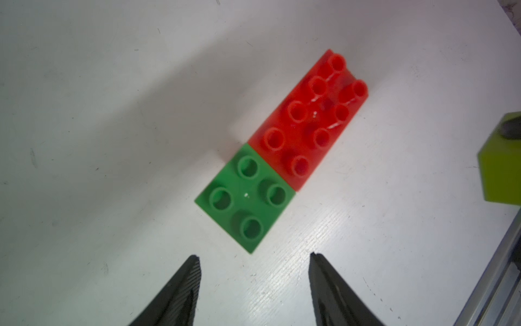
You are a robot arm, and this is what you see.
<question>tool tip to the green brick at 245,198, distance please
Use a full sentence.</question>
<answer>The gap from the gripper tips to the green brick at 245,198 is around 4 centimetres.</answer>
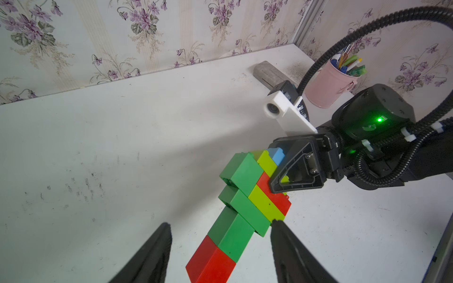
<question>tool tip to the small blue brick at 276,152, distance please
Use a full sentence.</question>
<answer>The gap from the gripper tips to the small blue brick at 276,152 is around 13 centimetres.</answer>
